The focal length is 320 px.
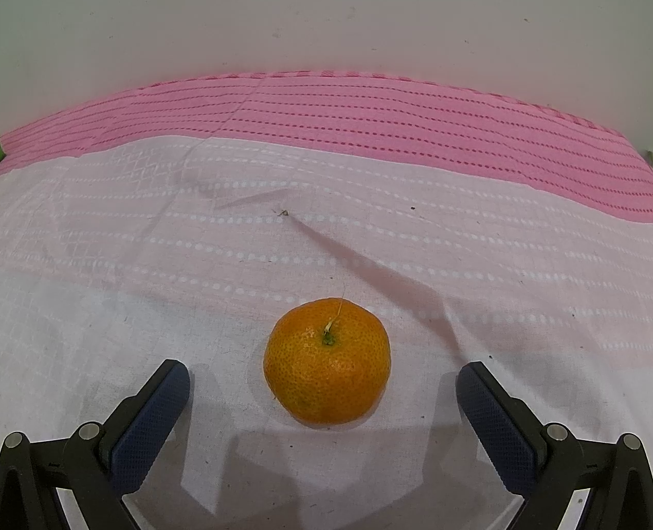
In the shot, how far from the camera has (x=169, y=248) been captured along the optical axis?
0.14 m

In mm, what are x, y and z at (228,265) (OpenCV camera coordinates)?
(-44, 0, 137)

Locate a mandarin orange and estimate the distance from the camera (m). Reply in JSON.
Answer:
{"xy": [328, 360], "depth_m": 0.088}

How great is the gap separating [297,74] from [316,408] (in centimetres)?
30.8

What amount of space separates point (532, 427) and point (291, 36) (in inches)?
13.79

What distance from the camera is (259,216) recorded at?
15.3cm

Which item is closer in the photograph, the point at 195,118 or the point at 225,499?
the point at 225,499

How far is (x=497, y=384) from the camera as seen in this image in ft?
0.27

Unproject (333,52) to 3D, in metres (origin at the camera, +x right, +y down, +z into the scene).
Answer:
(0.008, -0.216, 0.272)

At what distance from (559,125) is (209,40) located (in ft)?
1.25

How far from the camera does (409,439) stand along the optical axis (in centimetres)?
9.6

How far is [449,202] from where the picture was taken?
0.17 meters

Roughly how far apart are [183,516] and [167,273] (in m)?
0.10

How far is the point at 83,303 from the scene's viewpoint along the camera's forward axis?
125 millimetres

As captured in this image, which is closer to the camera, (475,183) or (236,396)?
(236,396)

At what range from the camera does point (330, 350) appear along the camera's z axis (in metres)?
0.09

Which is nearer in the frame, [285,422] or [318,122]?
[285,422]

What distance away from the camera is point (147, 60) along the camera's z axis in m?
0.28
